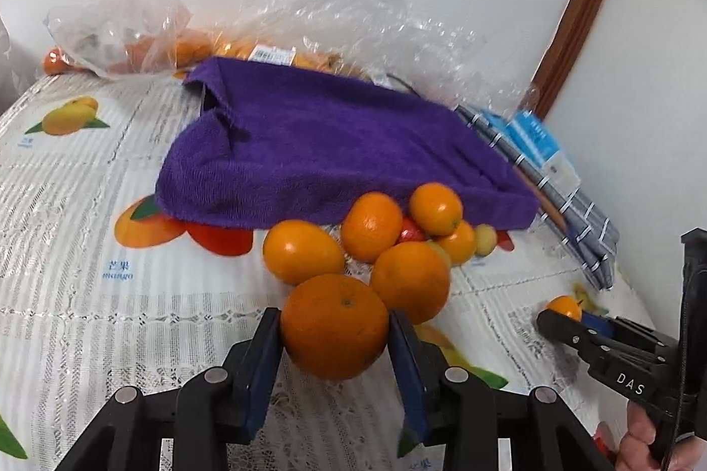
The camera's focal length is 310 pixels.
Operator: Making a two-panel strip of the red fruit near column 224, row 241 and the small orange near column 333, row 318 arranged as they are in the photo, which panel goes on the right, the small orange near column 333, row 318 or the red fruit near column 224, row 241?
Robot: The small orange
Operator: Moving a pointer leftward across the image, is the red fruit near column 224, row 241 reached after the small orange near column 333, row 318?
Robot: Yes
Operator: Suppose one were moved onto the camera's line of sight to the other, both keeping their distances. Which of the small orange near column 333, row 318 or the red fruit near column 224, row 241 would do the blocking?
Robot: The small orange
